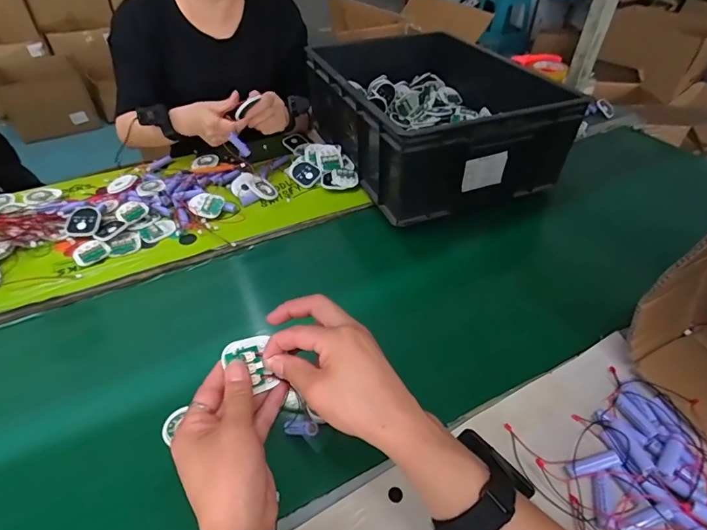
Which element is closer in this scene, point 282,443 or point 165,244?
point 282,443

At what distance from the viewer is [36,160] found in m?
1.686

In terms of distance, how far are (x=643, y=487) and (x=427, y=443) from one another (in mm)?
257

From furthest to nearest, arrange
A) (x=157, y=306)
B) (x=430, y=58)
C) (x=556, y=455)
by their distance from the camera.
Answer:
(x=430, y=58), (x=157, y=306), (x=556, y=455)

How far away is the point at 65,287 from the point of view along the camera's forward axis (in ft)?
2.003

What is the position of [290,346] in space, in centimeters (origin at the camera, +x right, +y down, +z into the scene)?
(-5.3, 6.9, 35.3)

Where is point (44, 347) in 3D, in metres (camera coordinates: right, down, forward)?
(-0.407, 0.109, 0.543)

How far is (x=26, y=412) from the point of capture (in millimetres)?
489

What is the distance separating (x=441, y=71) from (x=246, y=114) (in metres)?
0.497

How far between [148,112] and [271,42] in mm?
368

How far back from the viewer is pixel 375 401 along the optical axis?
310 mm

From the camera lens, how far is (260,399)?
0.371 meters

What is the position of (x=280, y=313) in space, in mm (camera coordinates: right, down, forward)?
(-67, 45, 383)

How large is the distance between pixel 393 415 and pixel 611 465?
0.870 ft

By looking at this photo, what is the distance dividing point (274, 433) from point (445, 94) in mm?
860

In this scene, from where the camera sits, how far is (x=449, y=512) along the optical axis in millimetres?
304

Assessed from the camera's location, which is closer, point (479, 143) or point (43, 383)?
point (43, 383)

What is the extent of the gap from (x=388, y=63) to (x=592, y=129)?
50.1cm

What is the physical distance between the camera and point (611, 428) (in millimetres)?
433

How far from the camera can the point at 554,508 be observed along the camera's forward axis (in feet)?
1.304

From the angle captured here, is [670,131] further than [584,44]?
Yes

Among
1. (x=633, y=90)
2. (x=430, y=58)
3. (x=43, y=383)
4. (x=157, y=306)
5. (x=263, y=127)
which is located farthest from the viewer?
(x=633, y=90)

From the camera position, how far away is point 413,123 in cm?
93.5
